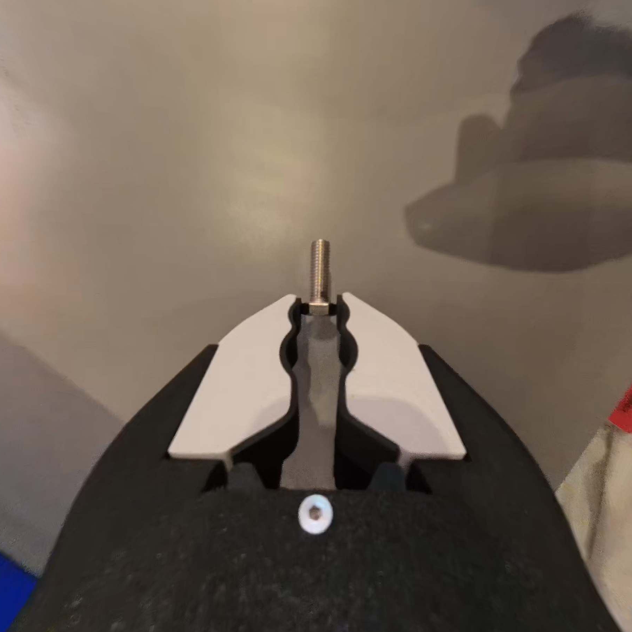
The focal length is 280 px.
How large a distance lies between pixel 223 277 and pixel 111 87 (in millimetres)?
119

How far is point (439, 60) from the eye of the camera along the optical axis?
0.165 m

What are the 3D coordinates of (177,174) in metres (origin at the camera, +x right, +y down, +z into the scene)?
(-0.077, -0.079, 0.159)

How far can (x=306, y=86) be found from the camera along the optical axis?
16.2 cm

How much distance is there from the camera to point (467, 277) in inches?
6.61

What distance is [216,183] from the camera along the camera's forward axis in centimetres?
16.0

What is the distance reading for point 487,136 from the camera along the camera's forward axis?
167 millimetres

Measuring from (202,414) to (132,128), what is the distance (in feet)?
0.560

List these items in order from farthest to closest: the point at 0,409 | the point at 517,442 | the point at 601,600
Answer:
the point at 0,409
the point at 517,442
the point at 601,600

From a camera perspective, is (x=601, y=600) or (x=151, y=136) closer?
(x=601, y=600)

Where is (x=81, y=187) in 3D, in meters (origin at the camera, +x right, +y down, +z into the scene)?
(-0.128, -0.070, 0.157)

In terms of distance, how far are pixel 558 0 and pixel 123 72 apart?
0.842 ft

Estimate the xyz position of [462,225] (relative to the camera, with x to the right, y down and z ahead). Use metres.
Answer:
(0.088, -0.054, 0.167)

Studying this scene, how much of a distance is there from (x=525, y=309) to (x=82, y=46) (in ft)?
0.955

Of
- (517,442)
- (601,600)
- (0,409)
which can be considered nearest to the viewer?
(601,600)

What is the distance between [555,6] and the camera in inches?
6.61

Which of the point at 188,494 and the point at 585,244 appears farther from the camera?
the point at 585,244

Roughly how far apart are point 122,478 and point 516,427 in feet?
0.654

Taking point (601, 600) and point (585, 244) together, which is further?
point (585, 244)

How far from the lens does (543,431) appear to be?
0.170 m

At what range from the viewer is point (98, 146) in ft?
0.515

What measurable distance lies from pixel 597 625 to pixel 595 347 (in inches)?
7.43

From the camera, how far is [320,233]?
0.163m
